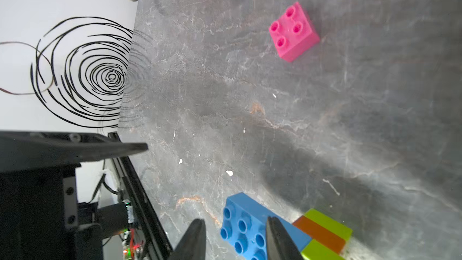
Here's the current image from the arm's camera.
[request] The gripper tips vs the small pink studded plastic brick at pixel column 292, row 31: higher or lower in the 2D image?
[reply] lower
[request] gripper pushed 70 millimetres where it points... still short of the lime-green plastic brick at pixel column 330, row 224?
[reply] no
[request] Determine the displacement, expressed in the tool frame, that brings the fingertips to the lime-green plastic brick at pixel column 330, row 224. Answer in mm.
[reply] right: 71 millimetres, down: 38 millimetres and forward: 30 millimetres
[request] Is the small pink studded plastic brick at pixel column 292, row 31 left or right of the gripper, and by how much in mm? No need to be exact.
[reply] right: 46 millimetres
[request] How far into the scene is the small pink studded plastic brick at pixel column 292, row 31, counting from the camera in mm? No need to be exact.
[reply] 152 millimetres
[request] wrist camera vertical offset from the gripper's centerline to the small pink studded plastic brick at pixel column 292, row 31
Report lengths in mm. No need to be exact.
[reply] up: 82 millimetres
